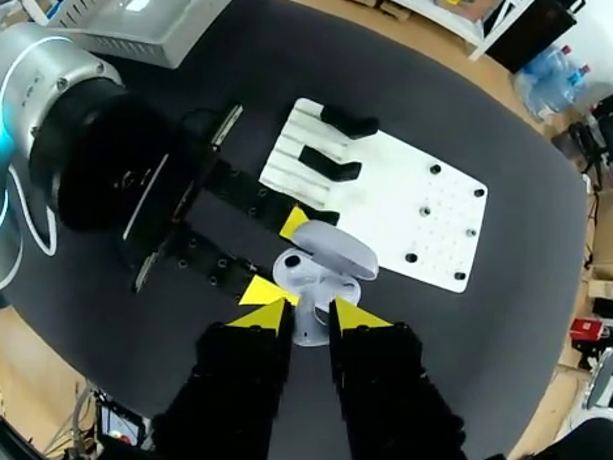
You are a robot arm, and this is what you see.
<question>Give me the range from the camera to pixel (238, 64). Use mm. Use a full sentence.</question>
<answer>The camera's distance to pixel (238, 64) comes out to 323 millimetres.</answer>
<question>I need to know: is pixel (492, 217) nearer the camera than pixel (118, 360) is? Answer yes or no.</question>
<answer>No.</answer>
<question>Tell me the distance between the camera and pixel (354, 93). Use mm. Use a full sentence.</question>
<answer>Relative to the camera, pixel (354, 93) sits at a depth of 336 millimetres.</answer>
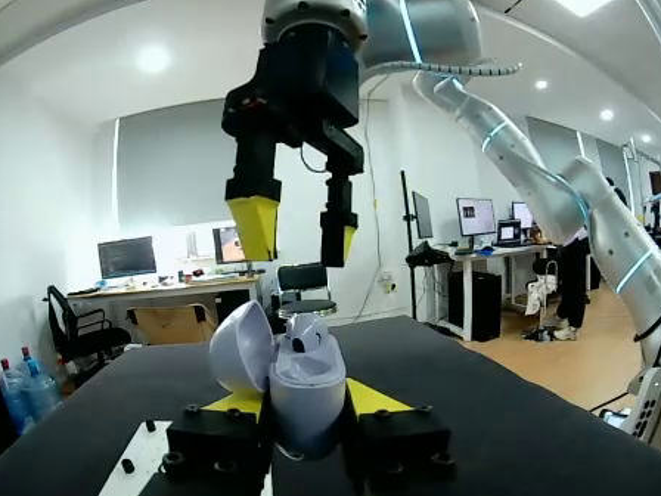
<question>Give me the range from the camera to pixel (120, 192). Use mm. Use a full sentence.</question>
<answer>The camera's distance to pixel (120, 192) comes out to 2574 millimetres.</answer>
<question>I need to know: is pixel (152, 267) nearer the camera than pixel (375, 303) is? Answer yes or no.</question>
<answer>Yes.</answer>
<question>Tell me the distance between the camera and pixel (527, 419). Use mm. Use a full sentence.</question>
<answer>Relative to the camera, pixel (527, 419) sits at a depth of 242 millimetres.</answer>
